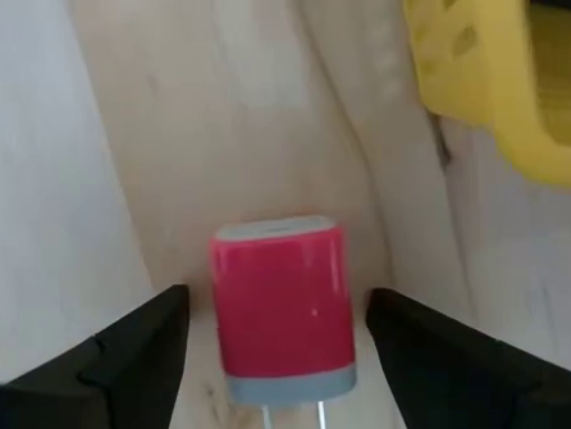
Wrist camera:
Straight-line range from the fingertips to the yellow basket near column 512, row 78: 73 millimeters.
